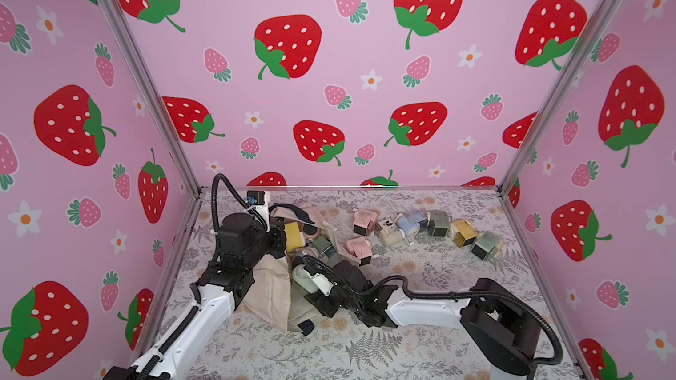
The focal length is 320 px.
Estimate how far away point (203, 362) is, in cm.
84.1
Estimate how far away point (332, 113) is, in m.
1.03
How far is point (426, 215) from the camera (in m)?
1.10
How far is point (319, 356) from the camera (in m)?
0.85
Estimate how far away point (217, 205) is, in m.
0.58
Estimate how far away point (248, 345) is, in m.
0.87
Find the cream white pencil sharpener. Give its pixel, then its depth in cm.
(390, 234), 105.4 cm
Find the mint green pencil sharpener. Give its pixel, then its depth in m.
(488, 246), 1.006 m
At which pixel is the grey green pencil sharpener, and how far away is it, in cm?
(439, 222), 106.2 cm
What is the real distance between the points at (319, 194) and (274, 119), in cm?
31.7
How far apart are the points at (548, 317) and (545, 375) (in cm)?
16.8
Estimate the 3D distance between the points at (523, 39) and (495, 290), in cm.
72.0
